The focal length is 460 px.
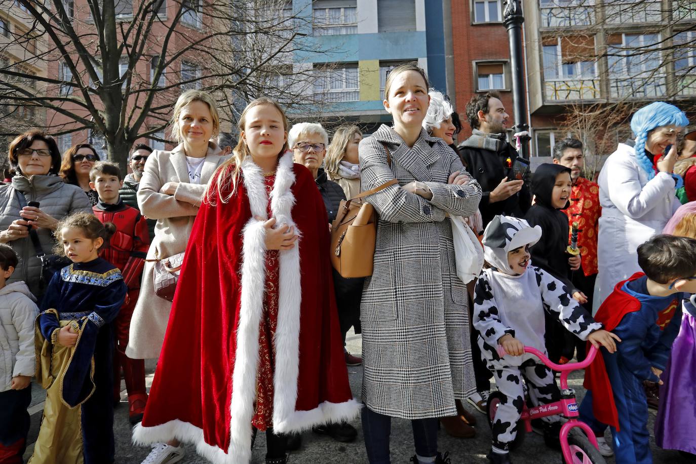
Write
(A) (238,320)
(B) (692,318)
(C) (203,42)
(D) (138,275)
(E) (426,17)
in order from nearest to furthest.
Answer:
(A) (238,320) → (B) (692,318) → (D) (138,275) → (C) (203,42) → (E) (426,17)

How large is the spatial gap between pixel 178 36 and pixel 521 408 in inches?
495

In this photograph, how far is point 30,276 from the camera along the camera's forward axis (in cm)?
311

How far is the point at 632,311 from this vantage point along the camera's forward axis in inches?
96.2

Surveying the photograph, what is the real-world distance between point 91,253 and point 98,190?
1.16 metres

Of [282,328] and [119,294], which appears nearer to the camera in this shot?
[282,328]

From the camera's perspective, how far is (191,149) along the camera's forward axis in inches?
118

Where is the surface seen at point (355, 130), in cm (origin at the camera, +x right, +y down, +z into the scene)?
(7, -84, 378)

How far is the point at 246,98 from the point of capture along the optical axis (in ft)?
26.5

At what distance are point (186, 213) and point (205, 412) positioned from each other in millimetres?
1171

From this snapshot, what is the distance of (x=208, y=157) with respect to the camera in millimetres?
3004

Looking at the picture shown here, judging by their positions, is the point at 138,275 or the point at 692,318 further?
the point at 138,275

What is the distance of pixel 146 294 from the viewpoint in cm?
287

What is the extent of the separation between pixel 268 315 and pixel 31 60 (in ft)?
26.3

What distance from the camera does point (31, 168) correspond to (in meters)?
3.28

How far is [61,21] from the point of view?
22.1 feet

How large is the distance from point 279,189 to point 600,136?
18072mm

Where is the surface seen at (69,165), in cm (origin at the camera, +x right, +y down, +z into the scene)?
(-253, -61, 414)

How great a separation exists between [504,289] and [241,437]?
163cm

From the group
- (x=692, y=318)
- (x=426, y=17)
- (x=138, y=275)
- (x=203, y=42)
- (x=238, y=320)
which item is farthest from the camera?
(x=426, y=17)

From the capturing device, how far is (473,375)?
2.33 metres

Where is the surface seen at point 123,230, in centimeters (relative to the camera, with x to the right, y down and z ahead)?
(-179, -1, 363)

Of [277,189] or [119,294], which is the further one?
[119,294]
